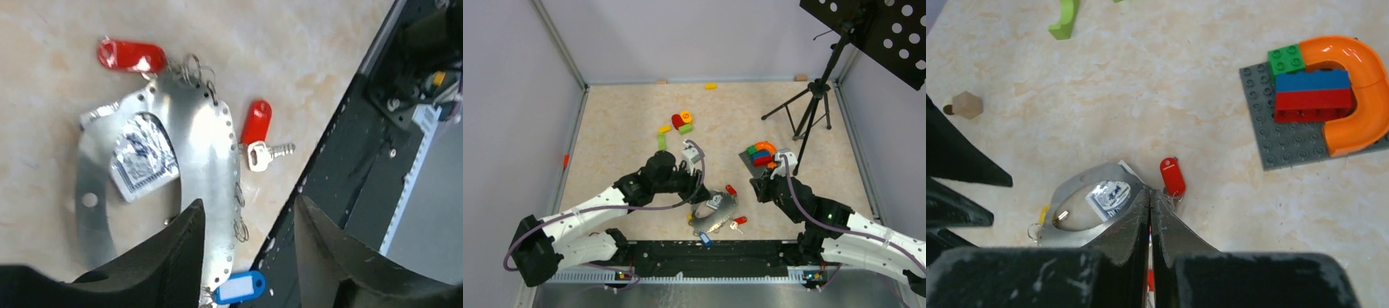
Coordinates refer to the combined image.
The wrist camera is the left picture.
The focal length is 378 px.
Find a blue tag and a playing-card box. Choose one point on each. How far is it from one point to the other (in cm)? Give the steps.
Blue tag: pixel (240, 287), depth ≈ 30.2 cm
Playing-card box: pixel (142, 156), depth ≈ 25.7 cm
Gap in the image plane ≈ 12.4 cm
Depth gap = 30.2 - 25.7 = 4.5 cm
Distance = sqrt(gap in the image plane^2 + depth gap^2) = sqrt(12.4^2 + 4.5^2) = 13.2 cm
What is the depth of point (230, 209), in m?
0.290
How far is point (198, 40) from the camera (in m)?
0.308
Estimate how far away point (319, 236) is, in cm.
10.3
